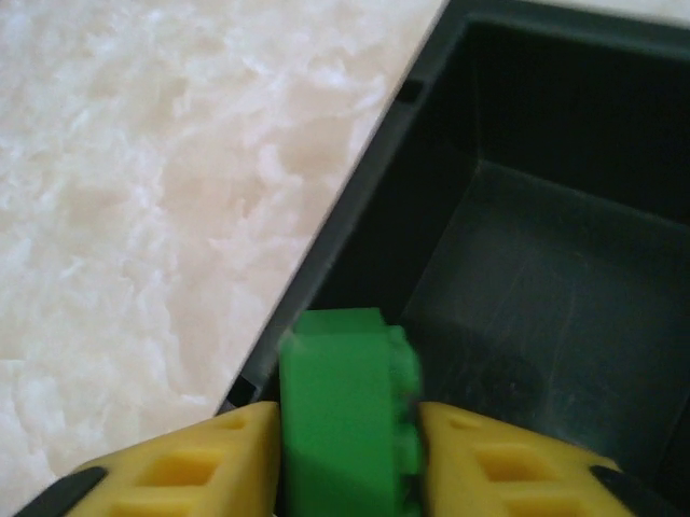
Operator: Depth of the surface at x=242, y=186 from the viewer?
a: 49 mm b: 134 mm c: 81 mm d: 222 mm
Robot: d
Operator: Depth of the green lego @ x=340, y=399 from the viewer?
a: 318 mm b: 38 mm c: 156 mm d: 77 mm
Robot: d
Operator: Depth of the surface at x=491, y=413 from the viewer?
a: 75 mm b: 155 mm
Robot: b
Operator: Depth of the surface at x=222, y=36 from the viewer?
a: 257 mm b: 142 mm c: 465 mm d: 79 mm
Robot: a
Operator: Depth of the surface at x=479, y=491 from the viewer?
a: 58 mm b: 232 mm c: 116 mm d: 29 mm
Robot: a
Operator: Depth of the surface at x=668, y=152 from the viewer?
a: 169 mm b: 60 mm c: 120 mm d: 85 mm
Robot: c
